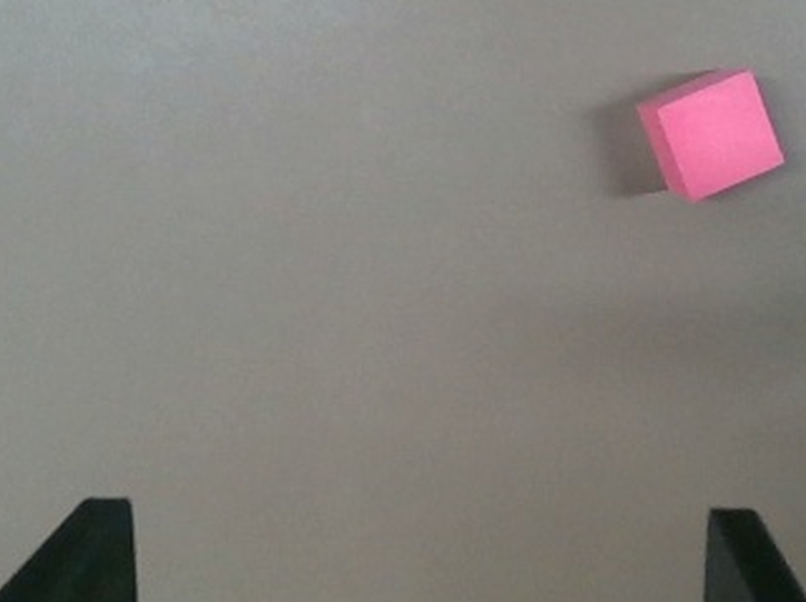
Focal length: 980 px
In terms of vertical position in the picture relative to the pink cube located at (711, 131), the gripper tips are further down.
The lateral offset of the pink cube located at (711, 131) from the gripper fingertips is 6 in right.
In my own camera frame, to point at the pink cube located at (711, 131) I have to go up.
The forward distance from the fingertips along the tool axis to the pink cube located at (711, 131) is 16 in.
